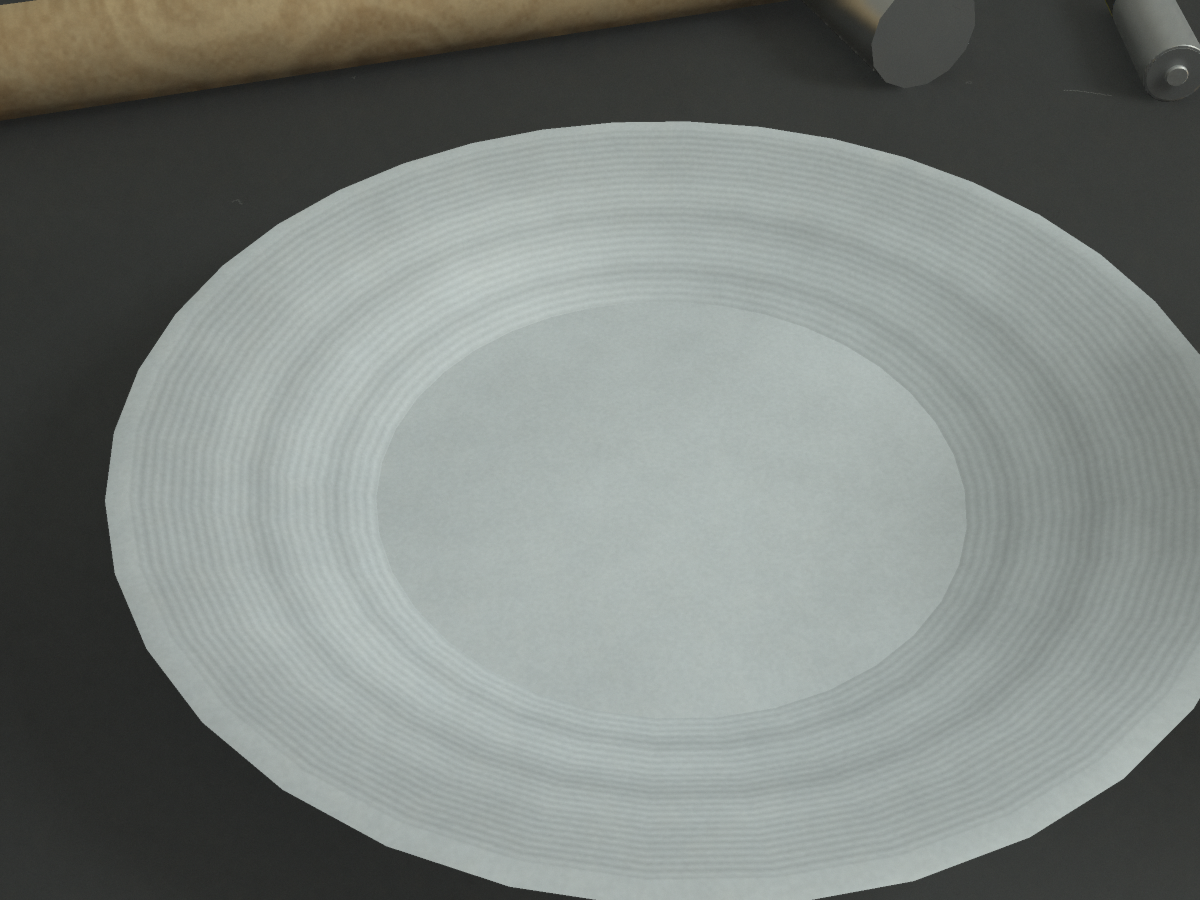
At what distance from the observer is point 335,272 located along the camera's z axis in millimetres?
229

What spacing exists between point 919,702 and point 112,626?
4.58 inches

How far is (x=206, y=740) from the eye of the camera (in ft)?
0.580

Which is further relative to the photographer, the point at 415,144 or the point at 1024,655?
the point at 415,144

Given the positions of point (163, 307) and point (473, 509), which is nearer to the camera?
point (473, 509)

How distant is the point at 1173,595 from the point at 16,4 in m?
0.266

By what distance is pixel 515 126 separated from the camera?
0.299m

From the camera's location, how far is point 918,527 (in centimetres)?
19.9

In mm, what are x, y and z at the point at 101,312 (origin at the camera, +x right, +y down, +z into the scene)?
(-96, -26, 248)

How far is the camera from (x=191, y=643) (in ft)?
0.535

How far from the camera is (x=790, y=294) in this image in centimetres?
24.0

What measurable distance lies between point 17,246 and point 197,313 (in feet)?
0.254

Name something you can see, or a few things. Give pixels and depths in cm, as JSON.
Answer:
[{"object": "plate", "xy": [671, 513], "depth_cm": 20.2}]

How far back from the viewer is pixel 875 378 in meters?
0.226

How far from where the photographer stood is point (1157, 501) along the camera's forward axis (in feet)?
0.608

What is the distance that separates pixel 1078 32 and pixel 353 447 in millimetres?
230

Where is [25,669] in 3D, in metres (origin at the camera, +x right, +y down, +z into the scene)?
(-0.083, 0.032, 0.186)

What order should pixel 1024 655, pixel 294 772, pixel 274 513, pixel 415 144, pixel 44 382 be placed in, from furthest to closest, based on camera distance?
pixel 415 144
pixel 44 382
pixel 274 513
pixel 1024 655
pixel 294 772
